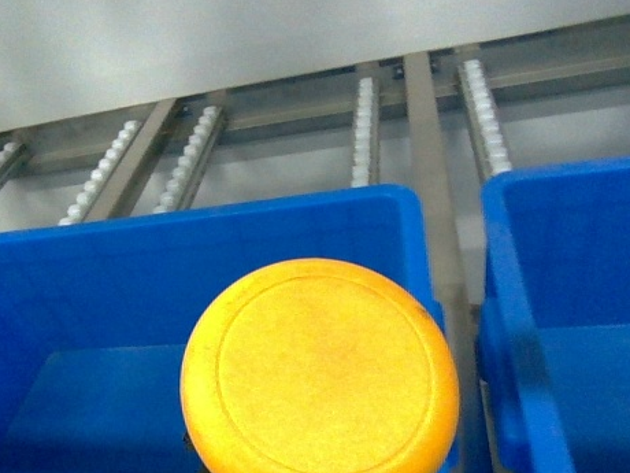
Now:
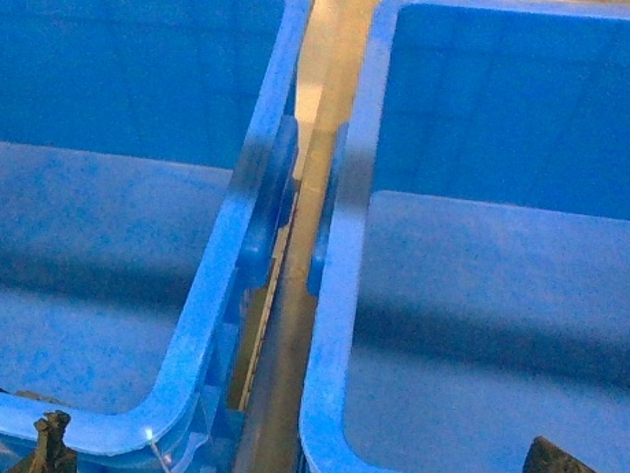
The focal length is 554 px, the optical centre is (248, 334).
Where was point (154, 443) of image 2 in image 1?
out of view
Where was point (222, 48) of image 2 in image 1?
[342, 244]
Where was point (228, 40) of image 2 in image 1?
[347, 237]
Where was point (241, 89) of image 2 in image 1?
hidden
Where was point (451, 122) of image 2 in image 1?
[565, 263]
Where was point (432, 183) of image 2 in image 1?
[555, 315]
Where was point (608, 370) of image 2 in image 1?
out of view
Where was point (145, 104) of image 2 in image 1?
hidden
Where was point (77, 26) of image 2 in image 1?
[214, 250]
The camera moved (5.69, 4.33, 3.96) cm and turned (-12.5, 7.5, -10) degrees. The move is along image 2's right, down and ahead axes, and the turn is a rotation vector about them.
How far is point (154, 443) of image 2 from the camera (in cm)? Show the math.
Match in image 1: out of view, so can't triangulate
Depth ~ 19.7 cm
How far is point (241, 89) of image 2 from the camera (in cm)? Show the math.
Match in image 1: hidden, so can't triangulate
Depth ~ 41.0 cm
